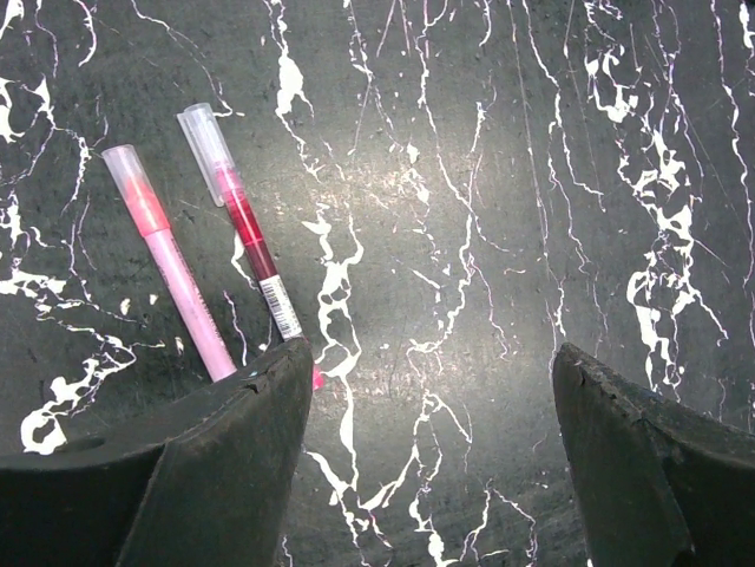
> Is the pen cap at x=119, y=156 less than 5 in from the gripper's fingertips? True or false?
False.
